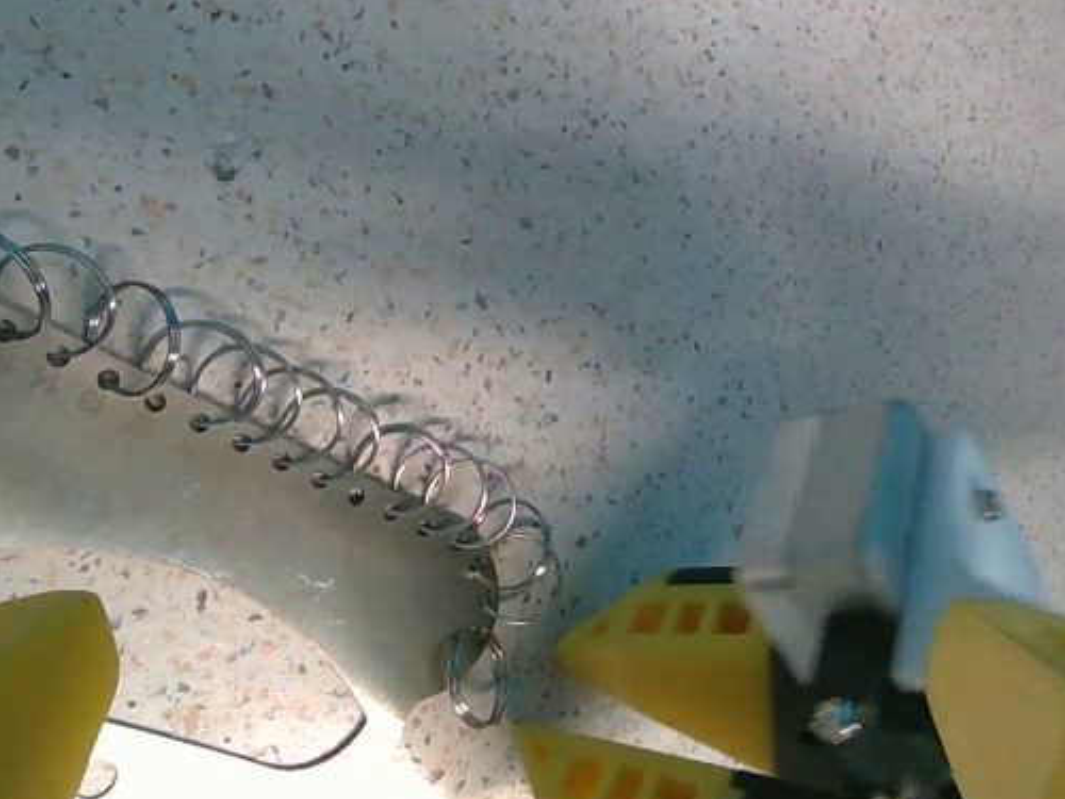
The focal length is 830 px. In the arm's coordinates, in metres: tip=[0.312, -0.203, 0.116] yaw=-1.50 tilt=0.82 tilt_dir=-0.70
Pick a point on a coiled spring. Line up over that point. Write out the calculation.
Coiled spring: pixel (286, 401)
Going straight down, the gripper lands at: (228, 525)
Offset right in the image ≈ 0.013 m
Offset up in the image ≈ 0.026 m
Image right, in the arm's axes = (cos(yaw), sin(yaw)) = (cos(-1.50), sin(-1.50)) = (0.071, -0.997)
Image up, in the arm's axes = (-sin(yaw), cos(yaw)) = (0.997, 0.071)
Move = offset right × image right + offset up × image up = 0.013 × (0.071, -0.997) + 0.026 × (0.997, 0.071) = (0.027, -0.011) m
Target = tip + move = (0.312, -0.203) + (0.027, -0.011) = (0.339, -0.214) m
Distance to move = √(0.027² + (-0.011)²) = 0.029 m
Lined up before the move (within 0.02 m)? 0.029 ≥ 0.02, so no
